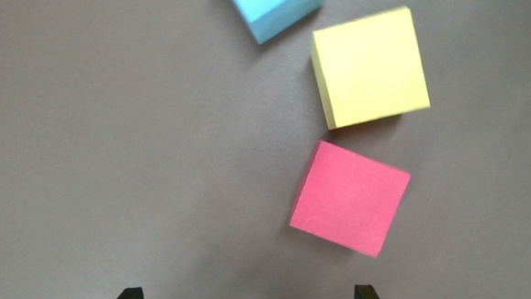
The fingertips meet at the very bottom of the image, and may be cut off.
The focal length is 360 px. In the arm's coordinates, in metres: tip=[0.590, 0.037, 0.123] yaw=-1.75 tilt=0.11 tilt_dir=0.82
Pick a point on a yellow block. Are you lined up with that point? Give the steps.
Yellow block: pixel (369, 65)
Spot straight below the gripper: (273, 227)
Offset right in the picture ≈ 0.066 m
Offset up in the picture ≈ 0.117 m
Picture right, in the arm's axes = (cos(yaw), sin(yaw)) = (cos(-1.75), sin(-1.75)) = (-0.178, -0.984)
Picture up, in the arm's axes = (-sin(yaw), cos(yaw)) = (0.984, -0.178)
Move = offset right · picture right + offset up · picture up = 0.066 · (-0.178, -0.984) + 0.117 · (0.984, -0.178) = (0.103, -0.086) m
Goal = tip + move = (0.590, 0.037) + (0.103, -0.086) = (0.693, -0.049) m
Length of the move = √(0.103² + (-0.086)²) = 0.134 m
Lined up (within 0.02 m)? 0.134 ≥ 0.02, so no
